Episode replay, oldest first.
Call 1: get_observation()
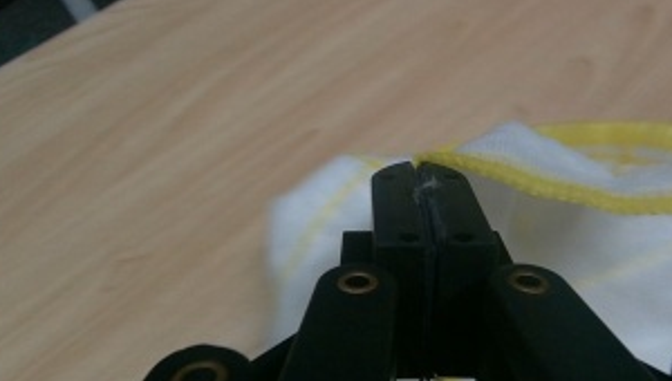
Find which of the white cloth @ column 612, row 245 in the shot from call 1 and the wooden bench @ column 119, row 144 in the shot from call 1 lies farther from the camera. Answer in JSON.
{"value": "wooden bench"}
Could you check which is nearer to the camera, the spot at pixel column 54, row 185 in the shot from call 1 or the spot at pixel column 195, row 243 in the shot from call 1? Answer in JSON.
{"value": "spot at pixel column 195, row 243 in the shot from call 1"}
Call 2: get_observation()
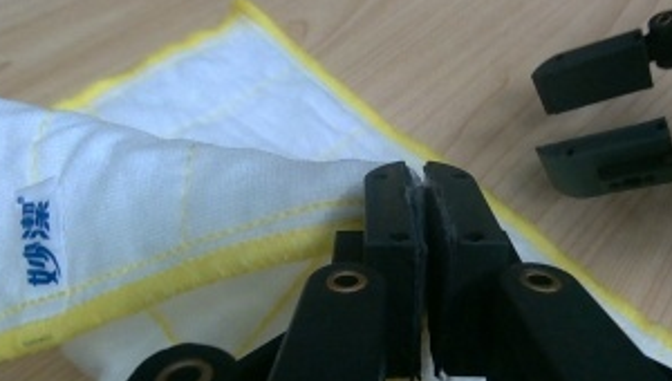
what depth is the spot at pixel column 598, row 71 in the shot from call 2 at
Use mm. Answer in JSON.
{"value_mm": 177}
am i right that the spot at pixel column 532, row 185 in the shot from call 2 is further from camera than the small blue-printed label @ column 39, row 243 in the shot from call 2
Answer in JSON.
{"value": true}
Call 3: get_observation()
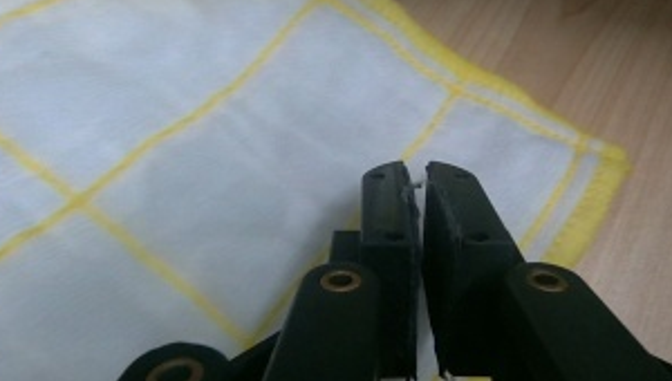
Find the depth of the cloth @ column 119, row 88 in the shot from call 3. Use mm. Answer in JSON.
{"value_mm": 127}
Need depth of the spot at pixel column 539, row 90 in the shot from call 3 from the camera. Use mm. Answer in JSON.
{"value_mm": 143}
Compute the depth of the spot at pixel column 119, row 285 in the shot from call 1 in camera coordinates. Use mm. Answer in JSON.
{"value_mm": 206}
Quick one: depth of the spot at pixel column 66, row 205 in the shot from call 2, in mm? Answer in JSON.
{"value_mm": 141}
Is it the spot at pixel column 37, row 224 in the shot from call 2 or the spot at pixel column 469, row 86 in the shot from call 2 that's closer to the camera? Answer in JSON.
{"value": "spot at pixel column 37, row 224 in the shot from call 2"}
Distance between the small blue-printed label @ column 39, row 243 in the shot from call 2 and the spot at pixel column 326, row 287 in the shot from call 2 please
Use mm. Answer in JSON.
{"value_mm": 104}
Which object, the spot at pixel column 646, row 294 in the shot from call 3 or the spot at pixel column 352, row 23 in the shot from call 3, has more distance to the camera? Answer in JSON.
{"value": "spot at pixel column 352, row 23 in the shot from call 3"}
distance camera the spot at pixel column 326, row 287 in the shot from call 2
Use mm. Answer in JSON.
{"value_mm": 71}
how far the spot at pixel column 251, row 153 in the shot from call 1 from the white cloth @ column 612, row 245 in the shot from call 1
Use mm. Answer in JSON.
{"value_mm": 156}
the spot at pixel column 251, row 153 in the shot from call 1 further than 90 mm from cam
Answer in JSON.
{"value": true}
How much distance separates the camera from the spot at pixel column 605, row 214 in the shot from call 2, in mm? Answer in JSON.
{"value_mm": 196}
